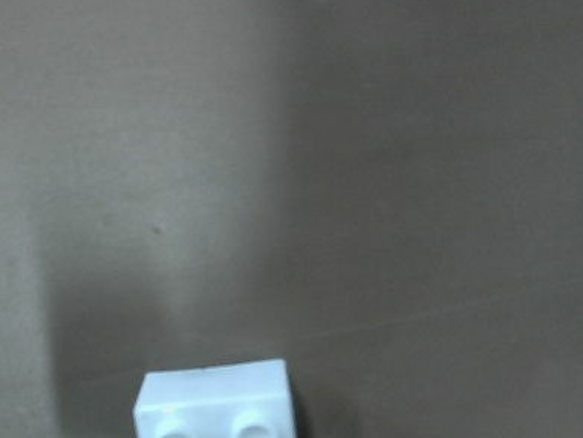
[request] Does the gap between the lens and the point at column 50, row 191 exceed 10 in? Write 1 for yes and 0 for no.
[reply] 0
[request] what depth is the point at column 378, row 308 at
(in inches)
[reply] 6.3
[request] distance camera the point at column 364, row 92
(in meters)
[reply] 0.153
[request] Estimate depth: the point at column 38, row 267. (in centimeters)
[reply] 15.5
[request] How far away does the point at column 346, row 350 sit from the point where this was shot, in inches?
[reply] 6.4
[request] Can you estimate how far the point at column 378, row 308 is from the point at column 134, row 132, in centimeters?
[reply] 6.8
